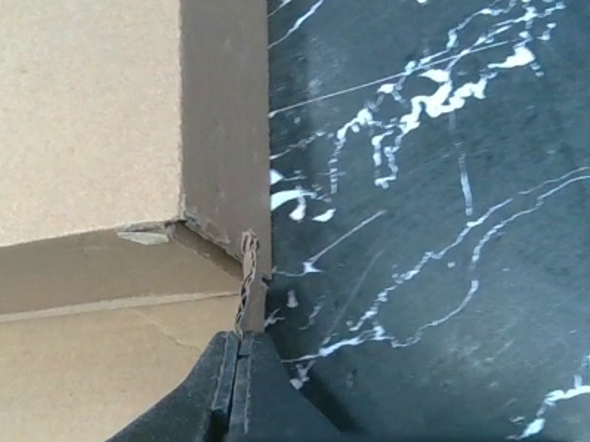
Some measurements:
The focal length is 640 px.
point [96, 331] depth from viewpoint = 20 cm
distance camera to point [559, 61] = 19 cm
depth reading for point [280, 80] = 21 cm
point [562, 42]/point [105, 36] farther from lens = Point [562, 42]
